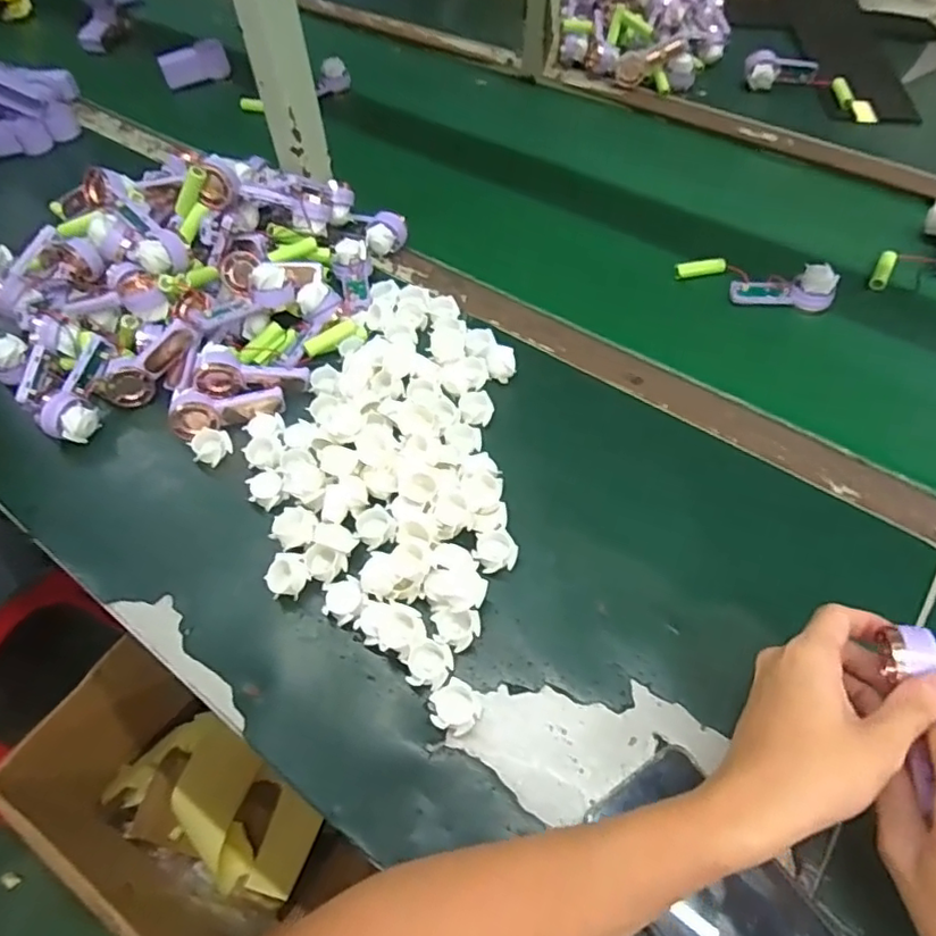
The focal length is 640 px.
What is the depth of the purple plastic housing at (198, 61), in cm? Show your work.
Opposite edges: (162, 75), (226, 54)
Real span ≈ 9.9 cm
Span in the image = sqrt((226 - 162)^2 + (75 - 54)^2) = 67 px
Distance = focal length * real span / span in the image = 640 * 9.9 / 67 = 94.6 cm
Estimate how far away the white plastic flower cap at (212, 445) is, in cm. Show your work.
Opposite edges: (187, 444), (233, 444)
Real span ≈ 3.9 cm
Span in the image = 233 - 187 = 46 px
Distance = focal length * real span / span in the image = 640 * 3.9 / 46 = 54.3 cm
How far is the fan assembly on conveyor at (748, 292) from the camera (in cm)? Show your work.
Opposite edges: (674, 275), (839, 283)
Real span ≈ 16.1 cm
Span in the image = sqrt((839 - 674)^2 + (283 - 275)^2) = 165 px
Distance = focal length * real span / span in the image = 640 * 16.1 / 165 = 62.4 cm
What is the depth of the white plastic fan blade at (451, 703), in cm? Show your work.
Opposite edges: (432, 692), (475, 725)
Real span ≈ 3.5 cm
Span in the image = sqrt((475 - 432)^2 + (725 - 692)^2) = 54 px
Distance = focal length * real span / span in the image = 640 * 3.5 / 54 = 41.5 cm
